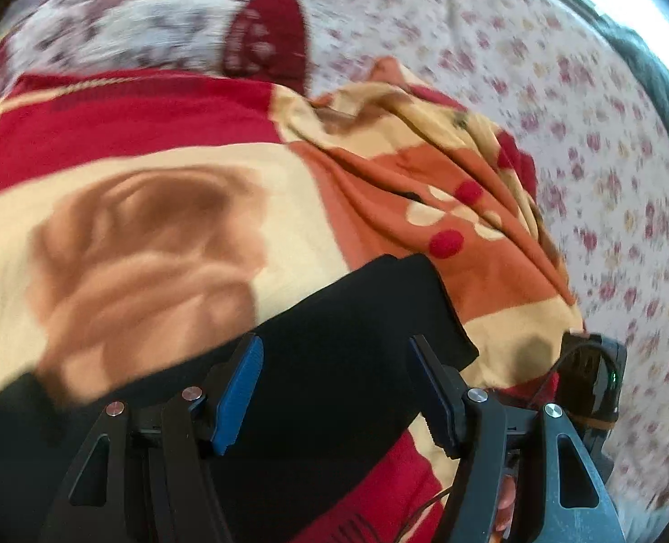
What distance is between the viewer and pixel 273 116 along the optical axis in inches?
10.56

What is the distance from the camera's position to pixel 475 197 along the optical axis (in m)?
0.254

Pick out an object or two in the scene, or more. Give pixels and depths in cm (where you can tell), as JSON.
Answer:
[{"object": "floral sheet", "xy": [585, 136]}, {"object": "blanket", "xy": [155, 181], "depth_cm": 14.2}, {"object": "red-and-white cushion", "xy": [133, 24]}, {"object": "black pants", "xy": [328, 340], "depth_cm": 16.6}]

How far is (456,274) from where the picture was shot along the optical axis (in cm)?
23.9

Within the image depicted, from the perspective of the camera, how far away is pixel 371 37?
1.145 feet

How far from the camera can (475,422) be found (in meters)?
0.063

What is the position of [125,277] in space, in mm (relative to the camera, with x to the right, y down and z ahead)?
(-118, 3, 125)

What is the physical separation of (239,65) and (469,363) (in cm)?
42.1

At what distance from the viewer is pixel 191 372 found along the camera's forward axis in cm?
11.5

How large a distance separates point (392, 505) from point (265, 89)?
414mm

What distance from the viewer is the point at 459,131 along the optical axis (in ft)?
0.905

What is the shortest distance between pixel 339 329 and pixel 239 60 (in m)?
0.339

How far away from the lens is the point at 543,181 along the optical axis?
27.3 cm

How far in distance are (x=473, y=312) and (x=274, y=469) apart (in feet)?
0.702

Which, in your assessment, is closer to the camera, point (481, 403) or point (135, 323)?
point (481, 403)

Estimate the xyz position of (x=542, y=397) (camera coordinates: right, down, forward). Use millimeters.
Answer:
(198, 119, 190)

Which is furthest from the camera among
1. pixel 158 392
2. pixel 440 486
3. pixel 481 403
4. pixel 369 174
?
pixel 369 174

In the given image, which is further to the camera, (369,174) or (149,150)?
(369,174)
